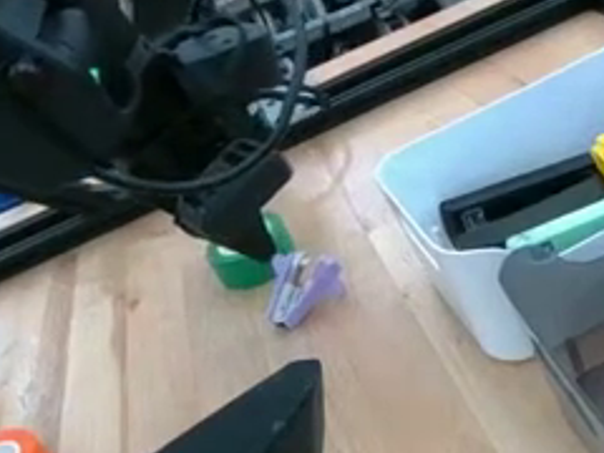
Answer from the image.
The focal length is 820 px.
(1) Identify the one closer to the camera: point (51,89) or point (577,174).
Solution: Point (51,89), by the look of it.
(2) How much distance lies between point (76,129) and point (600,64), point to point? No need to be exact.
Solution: Close to 12 in.
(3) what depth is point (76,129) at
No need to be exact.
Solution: About 16 in from the camera.
